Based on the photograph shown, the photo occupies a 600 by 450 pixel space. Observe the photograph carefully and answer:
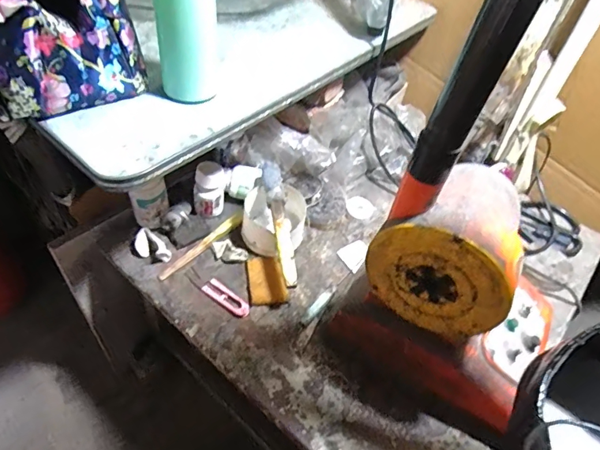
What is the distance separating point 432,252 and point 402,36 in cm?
45.8

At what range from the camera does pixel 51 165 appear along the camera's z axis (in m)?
0.54

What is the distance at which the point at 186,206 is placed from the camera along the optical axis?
614 mm

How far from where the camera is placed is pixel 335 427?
467mm

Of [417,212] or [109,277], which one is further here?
[109,277]

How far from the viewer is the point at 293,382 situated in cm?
49.2

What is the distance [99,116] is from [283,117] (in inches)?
11.41

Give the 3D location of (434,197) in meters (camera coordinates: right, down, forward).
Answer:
(0.117, -0.024, 0.378)

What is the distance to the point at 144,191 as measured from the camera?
0.55 metres

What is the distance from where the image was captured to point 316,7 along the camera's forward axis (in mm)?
702

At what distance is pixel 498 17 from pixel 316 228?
1.342ft

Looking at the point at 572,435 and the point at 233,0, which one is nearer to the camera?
the point at 572,435

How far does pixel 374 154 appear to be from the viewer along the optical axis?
70.9 cm

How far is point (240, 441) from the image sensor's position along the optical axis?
0.74 meters

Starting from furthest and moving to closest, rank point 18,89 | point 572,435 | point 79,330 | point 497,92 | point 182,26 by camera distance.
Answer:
point 79,330
point 497,92
point 182,26
point 18,89
point 572,435

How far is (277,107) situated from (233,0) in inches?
10.16

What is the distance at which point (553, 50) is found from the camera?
62.7 centimetres

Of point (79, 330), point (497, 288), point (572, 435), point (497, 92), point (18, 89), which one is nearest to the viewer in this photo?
point (572, 435)

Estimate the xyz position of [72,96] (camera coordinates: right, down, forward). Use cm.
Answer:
(-24.0, -13.6, 43.9)

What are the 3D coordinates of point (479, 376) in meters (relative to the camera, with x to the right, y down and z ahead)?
(0.182, 0.154, 0.440)

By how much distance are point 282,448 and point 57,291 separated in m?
0.61

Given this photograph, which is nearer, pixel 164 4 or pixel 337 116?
pixel 164 4

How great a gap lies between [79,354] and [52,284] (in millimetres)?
178
